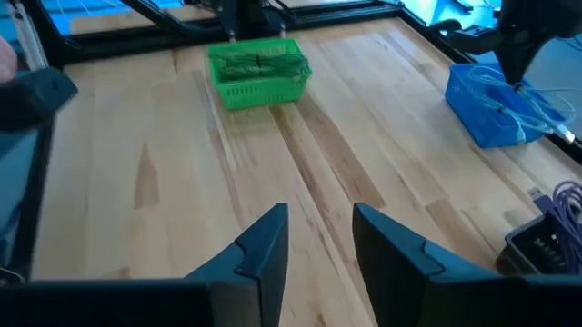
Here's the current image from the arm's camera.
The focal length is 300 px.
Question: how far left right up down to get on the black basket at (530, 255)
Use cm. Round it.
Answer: Roughly 23 cm to the right and 14 cm down.

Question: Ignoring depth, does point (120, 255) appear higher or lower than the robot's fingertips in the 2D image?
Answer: Point (120, 255) is lower in the 2D image.

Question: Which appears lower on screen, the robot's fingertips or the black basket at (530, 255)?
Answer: In the camera image, the black basket at (530, 255) appears lower than the robot's fingertips.

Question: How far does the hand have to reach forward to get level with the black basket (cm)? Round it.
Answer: Close to 15 cm.

